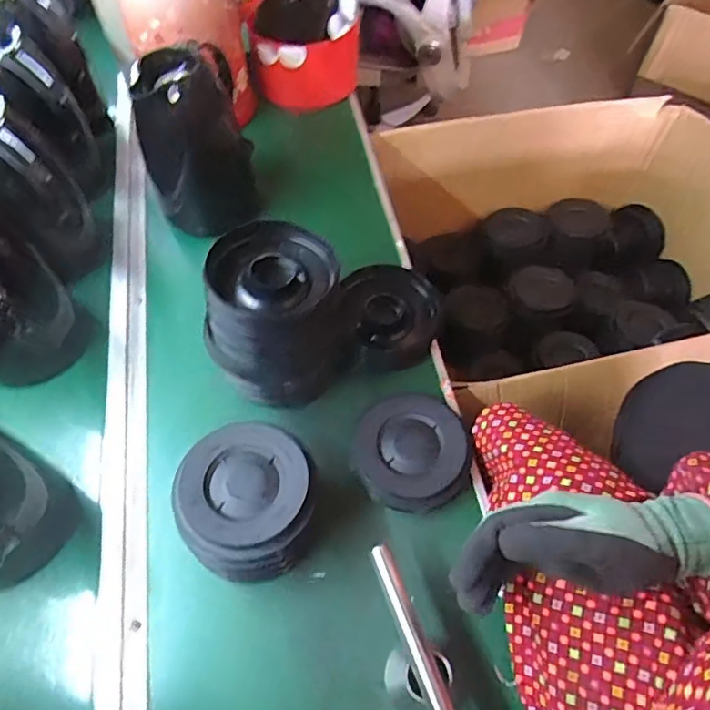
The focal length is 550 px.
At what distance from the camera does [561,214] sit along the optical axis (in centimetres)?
111.0

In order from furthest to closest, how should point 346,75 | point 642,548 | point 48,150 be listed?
point 346,75
point 48,150
point 642,548

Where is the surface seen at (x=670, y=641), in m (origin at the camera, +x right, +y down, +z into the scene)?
(0.214, 0.194, 0.374)

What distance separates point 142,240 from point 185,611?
1.519 ft

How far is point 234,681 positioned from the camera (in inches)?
18.57

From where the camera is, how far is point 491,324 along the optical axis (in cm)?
99.7

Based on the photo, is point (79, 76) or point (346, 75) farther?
point (346, 75)

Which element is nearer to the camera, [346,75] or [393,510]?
[393,510]

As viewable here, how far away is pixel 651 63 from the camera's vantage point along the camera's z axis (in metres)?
2.074

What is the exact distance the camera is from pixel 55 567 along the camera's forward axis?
544mm

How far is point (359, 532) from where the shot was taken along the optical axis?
52.9 cm

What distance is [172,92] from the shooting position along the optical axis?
0.610m

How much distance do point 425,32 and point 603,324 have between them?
836mm

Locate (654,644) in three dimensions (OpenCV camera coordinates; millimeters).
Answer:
(208, 201, 383)

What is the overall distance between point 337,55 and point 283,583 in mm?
754

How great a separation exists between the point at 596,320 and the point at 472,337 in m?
0.227

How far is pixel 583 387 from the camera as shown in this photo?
2.168ft

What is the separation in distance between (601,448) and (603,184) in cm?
64.0

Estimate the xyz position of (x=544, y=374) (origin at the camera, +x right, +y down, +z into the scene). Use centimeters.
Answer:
(22.7, 2.3, 66.0)

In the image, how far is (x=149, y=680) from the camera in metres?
0.469

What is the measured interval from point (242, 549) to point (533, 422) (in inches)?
11.51

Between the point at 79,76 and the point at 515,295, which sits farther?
the point at 515,295

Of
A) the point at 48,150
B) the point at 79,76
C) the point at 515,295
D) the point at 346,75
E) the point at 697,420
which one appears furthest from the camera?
the point at 515,295
